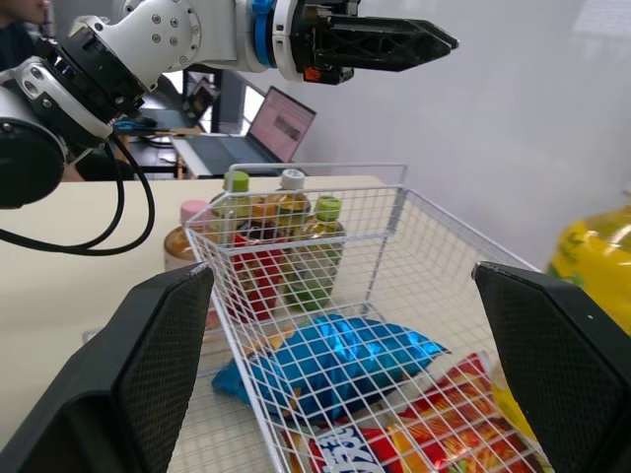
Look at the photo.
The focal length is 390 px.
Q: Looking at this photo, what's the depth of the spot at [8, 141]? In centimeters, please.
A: The depth is 22.9 centimeters.
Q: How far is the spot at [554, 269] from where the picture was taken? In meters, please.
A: About 0.215 meters.
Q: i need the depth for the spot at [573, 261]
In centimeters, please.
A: Roughly 20.0 centimeters from the viewpoint.
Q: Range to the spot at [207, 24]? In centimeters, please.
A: It's roughly 26.6 centimeters from the lens.
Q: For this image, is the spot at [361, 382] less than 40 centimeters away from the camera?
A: Yes
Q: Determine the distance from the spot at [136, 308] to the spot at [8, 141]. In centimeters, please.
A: My estimate is 23.3 centimeters.
